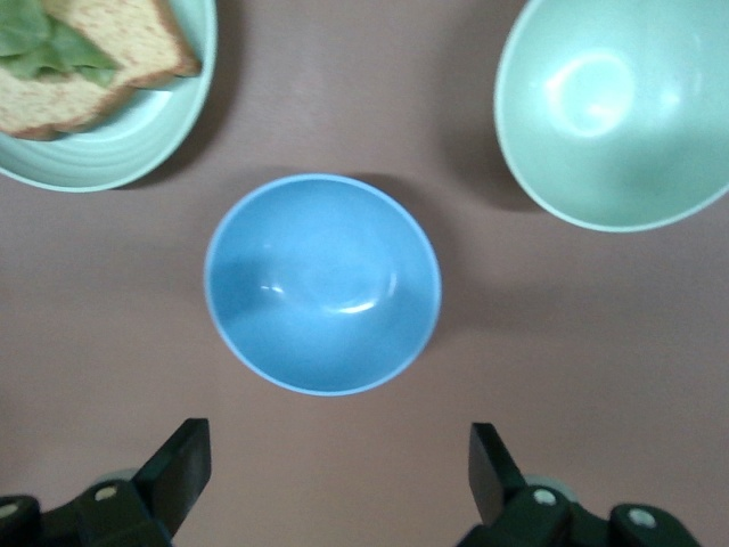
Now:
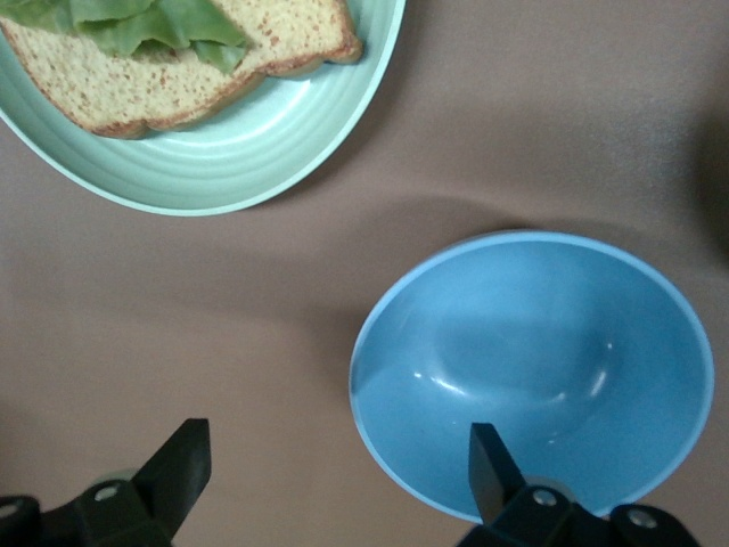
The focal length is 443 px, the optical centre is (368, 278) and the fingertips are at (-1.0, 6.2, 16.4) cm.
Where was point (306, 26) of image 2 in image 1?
[154, 52]
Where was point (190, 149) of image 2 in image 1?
[91, 145]
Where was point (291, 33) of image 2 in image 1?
[144, 57]
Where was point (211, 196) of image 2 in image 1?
[107, 177]
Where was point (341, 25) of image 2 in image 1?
[178, 51]
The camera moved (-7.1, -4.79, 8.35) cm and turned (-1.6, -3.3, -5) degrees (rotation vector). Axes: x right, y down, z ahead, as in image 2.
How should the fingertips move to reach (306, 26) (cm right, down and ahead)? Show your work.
In image 1: (154, 52)
Lens distortion: small
With the camera's turn undone = (154, 52) rotated by (1.6, 3.3, 5) degrees = (202, 25)
Shift in x = 202 - 306 = -104 px
Pixels from centre = 202 - 368 = -166 px
Depth = (focal length * move right - pixels from centre * move ahead) / shift = (443 * (-7.1) - (-166) * 8.35) / (-104) = (-3145.3 - (-1386.1)) / (-104) = -1759.2 / (-104) = 16.9 cm
Right of the camera = (x - centre x) * depth / focal length = (306 - 368) * 16.9 / 443 = -2.4 cm
Down from the camera = (y - centre y) * depth / focal length = (26 - 278) * 16.9 / 443 = -9.6 cm
Offset = (right, down, depth) - fingertips = (-2.4, -9.6, 16.9) - (-1.0, 6.2, 16.4) = (-1.4, -15.8, 0.5) cm
Between the fingers? no
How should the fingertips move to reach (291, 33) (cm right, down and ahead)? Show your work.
In image 1: (144, 57)
Lens distortion: small
With the camera's turn undone = (144, 57) rotated by (1.6, 3.3, 5) degrees = (192, 30)
Shift in x = 192 - 291 = -99 px
Pixels from centre = 192 - 368 = -176 px
Depth = (focal length * move right - pixels from centre * move ahead) / shift = (443 * (-7.1) - (-176) * 8.35) / (-99) = (-3145.3 - (-1469.6)) / (-99) = -1675.7 / (-99) = 16.9 cm
Right of the camera = (x - centre x) * depth / focal length = (291 - 368) * 16.9 / 443 = -2.9 cm
Down from the camera = (y - centre y) * depth / focal length = (33 - 278) * 16.9 / 443 = -9.3 cm
Offset = (right, down, depth) - fingertips = (-2.9, -9.3, 16.9) - (-1.0, 6.2, 16.4) = (-1.9, -15.5, 0.5) cm
Between the fingers? no
